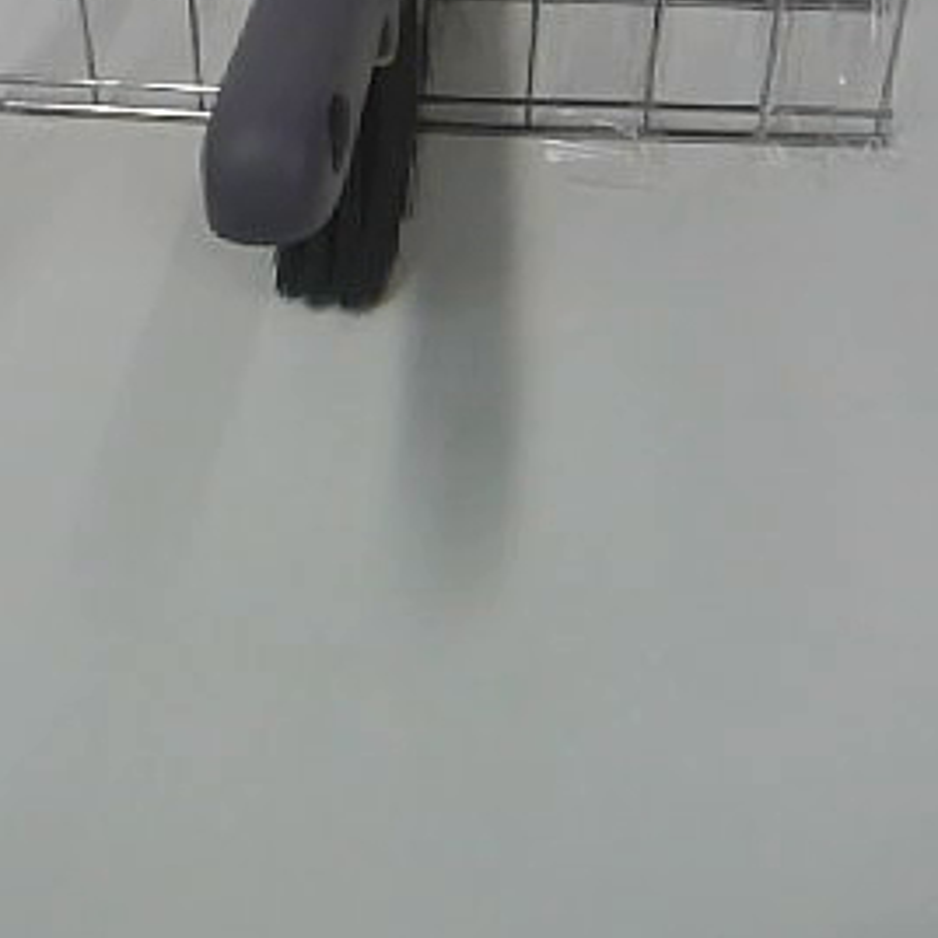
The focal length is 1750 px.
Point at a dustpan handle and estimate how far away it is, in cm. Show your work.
Position in the image: (320, 33)
Edges: (249, 22), (373, 69)
Span in pixels = √((373 − 249)² + (69 − 22)²) = 133 px
Real span ≈ 2.8 cm
Distance from the camera = focal length × real span ÷ span in pixels = 1750 × 2.8 ÷ 133 = 36.8 cm
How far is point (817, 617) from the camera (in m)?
0.439
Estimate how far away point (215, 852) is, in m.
0.407
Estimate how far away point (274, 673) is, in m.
0.439
